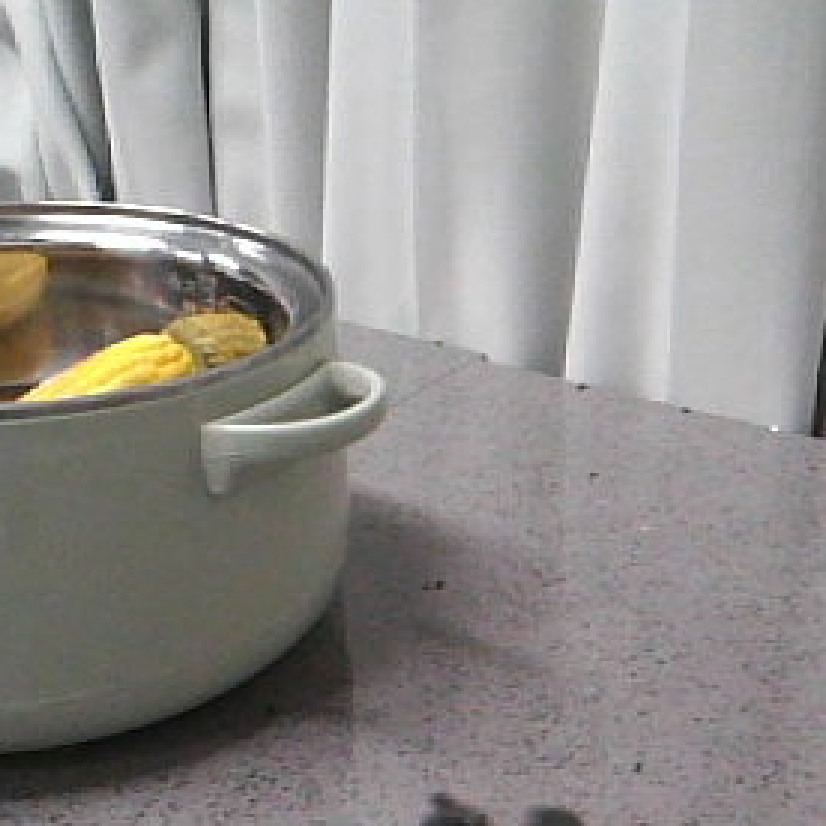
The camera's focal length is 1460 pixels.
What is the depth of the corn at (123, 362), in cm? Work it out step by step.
Physical span: about 6.0 cm
Opposite edges: (48, 378), (189, 350)
Span in pixels = sqrt((189 - 48)^2 + (378 - 350)^2) = 144 px
Depth = focal length * physical span / span in pixels = 1460 * 6.0 / 144 = 60.8 cm
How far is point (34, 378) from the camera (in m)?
0.629
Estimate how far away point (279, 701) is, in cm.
53.9
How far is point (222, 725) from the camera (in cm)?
52.3
